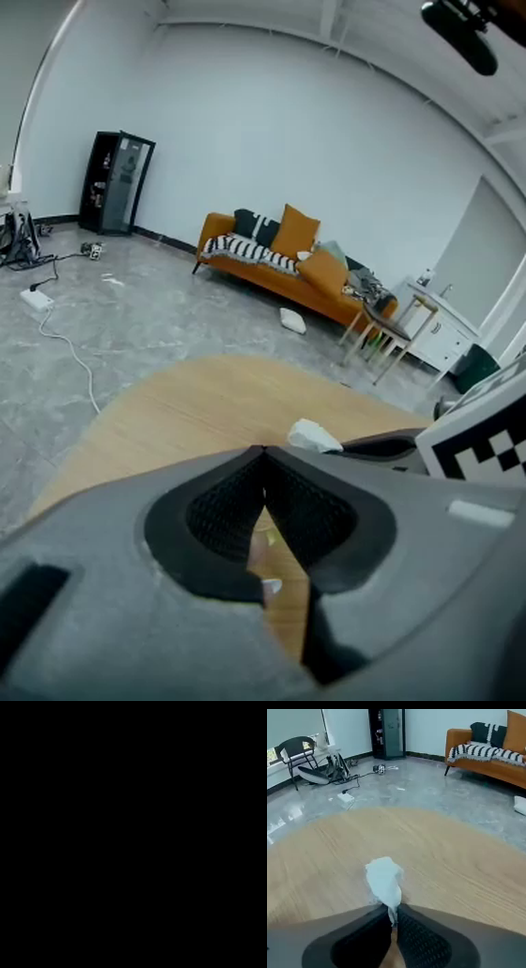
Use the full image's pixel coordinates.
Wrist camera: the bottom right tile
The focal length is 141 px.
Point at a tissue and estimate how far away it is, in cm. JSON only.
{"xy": [384, 879], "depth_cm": 11.0}
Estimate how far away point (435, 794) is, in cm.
120.0
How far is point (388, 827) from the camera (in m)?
0.194
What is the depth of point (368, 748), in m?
2.481
